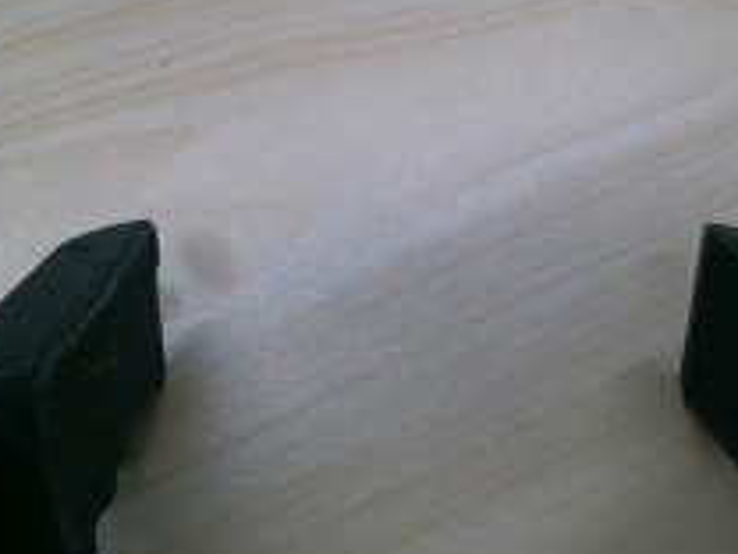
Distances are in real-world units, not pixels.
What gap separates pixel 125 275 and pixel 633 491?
0.07 m

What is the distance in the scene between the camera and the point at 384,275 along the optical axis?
11.2 cm

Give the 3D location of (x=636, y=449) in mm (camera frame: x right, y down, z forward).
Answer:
(35, 22, 101)

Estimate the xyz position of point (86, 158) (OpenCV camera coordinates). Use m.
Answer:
(-0.045, -0.019, 0.121)

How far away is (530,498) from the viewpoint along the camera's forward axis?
9.8cm

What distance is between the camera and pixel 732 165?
121mm

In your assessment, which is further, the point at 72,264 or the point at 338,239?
the point at 338,239

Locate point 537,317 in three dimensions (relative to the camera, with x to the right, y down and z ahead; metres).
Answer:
(0.024, 0.006, 0.109)

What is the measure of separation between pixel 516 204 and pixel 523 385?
0.03 metres

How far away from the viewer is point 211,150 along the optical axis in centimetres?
12.2

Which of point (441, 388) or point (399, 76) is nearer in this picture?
point (441, 388)

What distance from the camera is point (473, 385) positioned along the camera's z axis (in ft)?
0.34

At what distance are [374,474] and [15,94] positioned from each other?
0.282 feet

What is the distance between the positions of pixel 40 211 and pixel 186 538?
54 mm

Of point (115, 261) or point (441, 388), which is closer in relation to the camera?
point (115, 261)

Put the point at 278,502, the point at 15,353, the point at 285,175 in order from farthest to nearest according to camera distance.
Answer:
the point at 285,175 → the point at 278,502 → the point at 15,353

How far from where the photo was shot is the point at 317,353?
0.11 m

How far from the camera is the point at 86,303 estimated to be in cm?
7.4

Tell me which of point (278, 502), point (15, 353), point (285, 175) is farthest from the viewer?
point (285, 175)

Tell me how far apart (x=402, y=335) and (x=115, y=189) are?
0.164 feet

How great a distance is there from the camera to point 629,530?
97mm

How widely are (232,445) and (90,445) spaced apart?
0.099 feet

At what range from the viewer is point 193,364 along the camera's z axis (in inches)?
4.17
